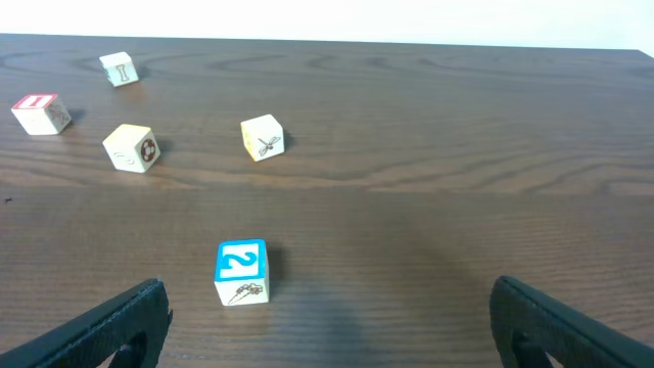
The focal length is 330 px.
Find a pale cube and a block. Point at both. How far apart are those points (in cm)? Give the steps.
Pale cube: at (39, 110), depth ≈ 31.9 cm
Block: at (241, 259), depth ≈ 20.6 cm
Difference in the image plane ≈ 25.4 cm
Depth difference = 31.9 − 20.6 = 11.3 cm
Distance = √(difference in the image plane² + depth difference²) = √(25.4² + 11.3²) = 27.8 cm
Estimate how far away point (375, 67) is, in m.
0.48
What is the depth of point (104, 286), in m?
0.22
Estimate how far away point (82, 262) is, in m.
0.23
